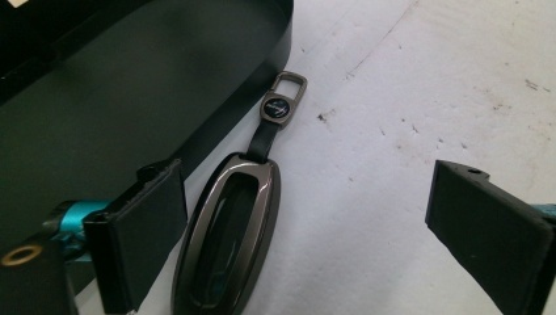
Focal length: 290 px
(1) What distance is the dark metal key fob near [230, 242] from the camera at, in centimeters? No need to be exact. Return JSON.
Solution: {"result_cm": 14}
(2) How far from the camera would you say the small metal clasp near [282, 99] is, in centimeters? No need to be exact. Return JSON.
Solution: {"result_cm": 18}
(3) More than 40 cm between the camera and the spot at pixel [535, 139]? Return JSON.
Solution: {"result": false}
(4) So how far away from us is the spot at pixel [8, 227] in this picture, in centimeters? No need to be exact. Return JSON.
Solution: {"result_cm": 15}
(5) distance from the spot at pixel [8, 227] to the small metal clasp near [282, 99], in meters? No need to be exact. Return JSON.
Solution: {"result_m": 0.17}
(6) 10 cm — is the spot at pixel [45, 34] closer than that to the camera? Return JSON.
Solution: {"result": false}
